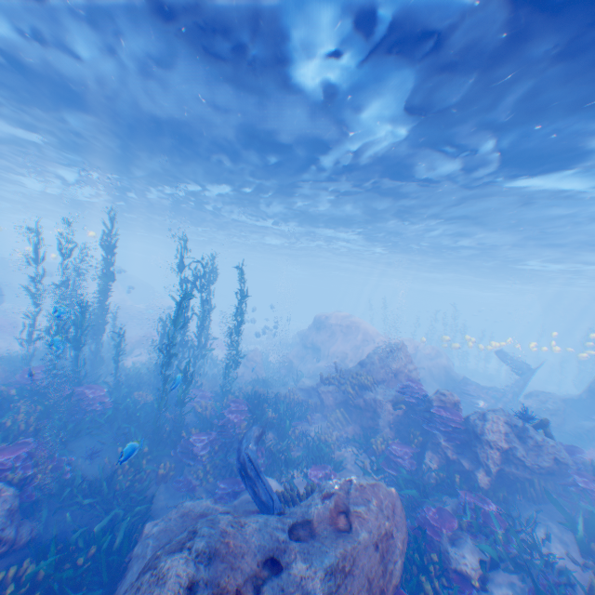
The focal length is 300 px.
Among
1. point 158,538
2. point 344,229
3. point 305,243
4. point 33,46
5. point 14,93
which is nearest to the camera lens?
point 158,538

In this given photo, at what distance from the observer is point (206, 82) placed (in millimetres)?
9812

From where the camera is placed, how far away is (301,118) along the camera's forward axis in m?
11.1

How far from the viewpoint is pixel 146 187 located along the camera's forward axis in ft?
71.4

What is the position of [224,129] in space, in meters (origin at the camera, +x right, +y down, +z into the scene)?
(-3.08, -7.08, 12.55)

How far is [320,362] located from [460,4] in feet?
65.4

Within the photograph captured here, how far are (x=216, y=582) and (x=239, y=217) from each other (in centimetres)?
2524

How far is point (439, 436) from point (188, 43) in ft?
47.1

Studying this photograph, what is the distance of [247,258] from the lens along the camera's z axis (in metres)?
56.9

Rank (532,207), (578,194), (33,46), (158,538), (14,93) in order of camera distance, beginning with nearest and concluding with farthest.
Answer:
(158,538)
(33,46)
(14,93)
(578,194)
(532,207)

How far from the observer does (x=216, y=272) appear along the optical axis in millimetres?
19531

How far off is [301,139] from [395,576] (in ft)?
45.6

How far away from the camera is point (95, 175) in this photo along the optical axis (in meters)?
20.6

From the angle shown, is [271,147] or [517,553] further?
[271,147]

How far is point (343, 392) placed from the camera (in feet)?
45.8

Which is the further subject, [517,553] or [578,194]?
[578,194]

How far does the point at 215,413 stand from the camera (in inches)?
512

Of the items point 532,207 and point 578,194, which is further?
point 532,207

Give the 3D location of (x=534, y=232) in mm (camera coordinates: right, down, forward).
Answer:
(15944, -4354, 20047)

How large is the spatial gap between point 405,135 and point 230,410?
1257cm

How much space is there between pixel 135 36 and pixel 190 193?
13899mm

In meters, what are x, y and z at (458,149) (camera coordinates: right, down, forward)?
(6.30, -5.79, 11.62)

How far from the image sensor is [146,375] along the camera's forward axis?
1642 cm
